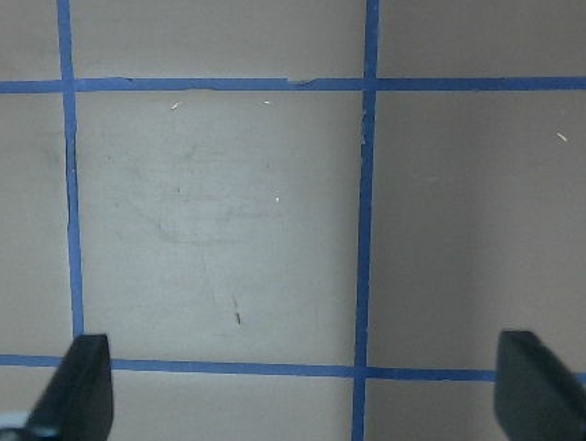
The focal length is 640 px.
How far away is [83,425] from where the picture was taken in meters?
0.122

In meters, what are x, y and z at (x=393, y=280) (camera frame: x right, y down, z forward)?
(0.081, 0.049, 0.532)

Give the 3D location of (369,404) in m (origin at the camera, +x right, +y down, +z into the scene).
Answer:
(0.064, 0.155, 0.556)

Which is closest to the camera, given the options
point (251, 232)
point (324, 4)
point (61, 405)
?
point (61, 405)

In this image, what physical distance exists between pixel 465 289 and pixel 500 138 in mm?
124

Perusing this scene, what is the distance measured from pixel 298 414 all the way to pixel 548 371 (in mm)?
457

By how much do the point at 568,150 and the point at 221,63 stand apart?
27.8 cm

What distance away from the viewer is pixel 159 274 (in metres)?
0.536

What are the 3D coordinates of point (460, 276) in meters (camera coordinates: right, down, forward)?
(0.135, 0.045, 0.530)

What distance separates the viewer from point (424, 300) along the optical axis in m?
0.535

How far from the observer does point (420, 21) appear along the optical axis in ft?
1.599

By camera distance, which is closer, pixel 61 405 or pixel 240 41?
pixel 61 405

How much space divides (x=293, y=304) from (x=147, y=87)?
213mm

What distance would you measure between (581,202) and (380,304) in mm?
176

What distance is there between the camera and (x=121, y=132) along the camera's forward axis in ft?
1.675

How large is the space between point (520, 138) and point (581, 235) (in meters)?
0.092

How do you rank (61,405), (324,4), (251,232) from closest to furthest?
(61,405)
(324,4)
(251,232)

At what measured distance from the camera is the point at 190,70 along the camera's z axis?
19.63 inches

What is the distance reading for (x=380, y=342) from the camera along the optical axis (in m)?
0.544

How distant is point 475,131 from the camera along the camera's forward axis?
50.4 centimetres

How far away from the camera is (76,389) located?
0.118 meters

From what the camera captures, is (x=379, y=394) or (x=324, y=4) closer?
(x=324, y=4)

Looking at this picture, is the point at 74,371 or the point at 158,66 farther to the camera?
the point at 158,66
